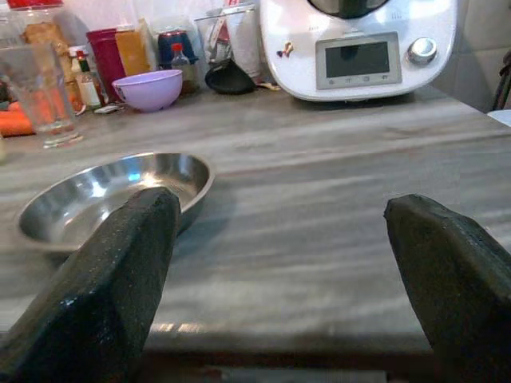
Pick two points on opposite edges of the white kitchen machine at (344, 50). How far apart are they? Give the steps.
Actual span ≈ 27.2 cm
Endpoints: (265, 50), (451, 50)
Span in pixels = 451 - 265 = 186 px
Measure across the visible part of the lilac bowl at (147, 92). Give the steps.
Actual span ≈ 12.1 cm
Endpoints: (120, 98), (181, 86)
Span in pixels = sqrt((181 - 120)^2 + (98 - 86)^2) = 62 px
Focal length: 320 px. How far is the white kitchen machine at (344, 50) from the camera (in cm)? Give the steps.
Distance from the camera = focal length * actual span / span in pixels = 320 * 27.2 / 186 = 46.8 cm
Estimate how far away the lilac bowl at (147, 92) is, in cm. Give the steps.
Distance from the camera = focal length * actual span / span in pixels = 320 * 12.1 / 62 = 62.5 cm
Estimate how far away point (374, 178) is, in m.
0.296
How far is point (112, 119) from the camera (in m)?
0.645
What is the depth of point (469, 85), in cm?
78.1
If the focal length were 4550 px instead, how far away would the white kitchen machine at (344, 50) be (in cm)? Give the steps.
Distance from the camera = focal length * actual span / span in pixels = 4550 * 27.2 / 186 = 665.4 cm
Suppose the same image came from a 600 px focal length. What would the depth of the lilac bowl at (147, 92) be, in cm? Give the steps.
Distance from the camera = focal length * actual span / span in pixels = 600 * 12.1 / 62 = 117.1 cm
